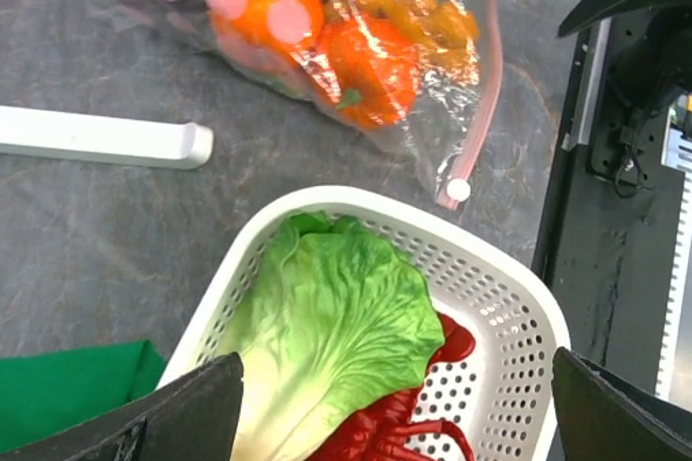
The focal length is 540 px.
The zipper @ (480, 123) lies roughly 30.1 cm from the fingertips.
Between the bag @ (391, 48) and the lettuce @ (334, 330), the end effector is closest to the lettuce.
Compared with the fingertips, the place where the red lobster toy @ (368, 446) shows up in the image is lower.
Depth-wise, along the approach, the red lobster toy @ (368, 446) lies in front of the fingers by 7.8 cm.
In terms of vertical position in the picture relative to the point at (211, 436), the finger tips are further up.
